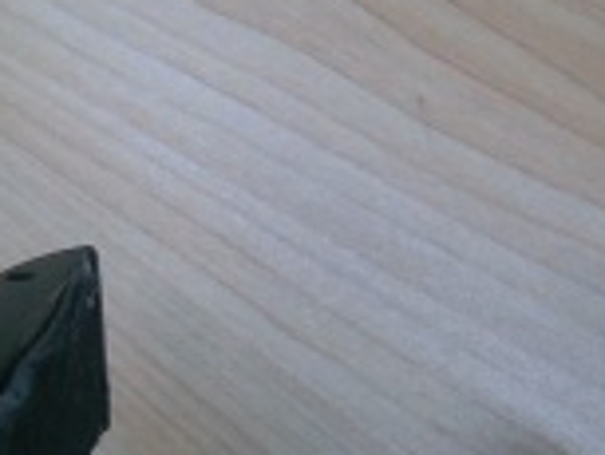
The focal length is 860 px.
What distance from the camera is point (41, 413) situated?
0.244 ft

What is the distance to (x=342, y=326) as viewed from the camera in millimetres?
130

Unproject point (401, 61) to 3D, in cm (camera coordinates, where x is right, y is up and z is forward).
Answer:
(1.8, 3.0, 15.5)

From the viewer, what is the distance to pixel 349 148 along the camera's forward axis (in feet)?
0.478

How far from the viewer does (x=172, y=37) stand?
158 millimetres

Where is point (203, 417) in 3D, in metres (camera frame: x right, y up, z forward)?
(-0.014, -0.027, 0.123)

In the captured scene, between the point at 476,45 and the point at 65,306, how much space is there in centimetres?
10.0

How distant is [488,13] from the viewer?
0.160 metres

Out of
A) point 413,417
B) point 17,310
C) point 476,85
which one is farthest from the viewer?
point 476,85

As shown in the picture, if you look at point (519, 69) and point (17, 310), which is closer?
point (17, 310)

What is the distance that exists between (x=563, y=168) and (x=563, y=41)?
0.028 meters

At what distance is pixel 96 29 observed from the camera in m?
0.159

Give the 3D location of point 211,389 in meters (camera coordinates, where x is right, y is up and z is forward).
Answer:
(-0.013, -0.024, 0.126)

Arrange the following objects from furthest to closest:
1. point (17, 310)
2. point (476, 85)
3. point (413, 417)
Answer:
point (476, 85) > point (413, 417) > point (17, 310)

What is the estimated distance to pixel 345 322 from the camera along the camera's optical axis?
0.130 metres

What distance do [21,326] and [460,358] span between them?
0.231 ft

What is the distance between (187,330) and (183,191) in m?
0.024

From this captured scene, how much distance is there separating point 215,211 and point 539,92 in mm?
61

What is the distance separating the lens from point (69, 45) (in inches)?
6.18

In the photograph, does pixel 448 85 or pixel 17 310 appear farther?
pixel 448 85

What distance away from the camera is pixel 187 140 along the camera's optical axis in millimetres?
147

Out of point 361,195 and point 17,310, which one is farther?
point 361,195

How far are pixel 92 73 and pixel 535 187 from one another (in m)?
0.080
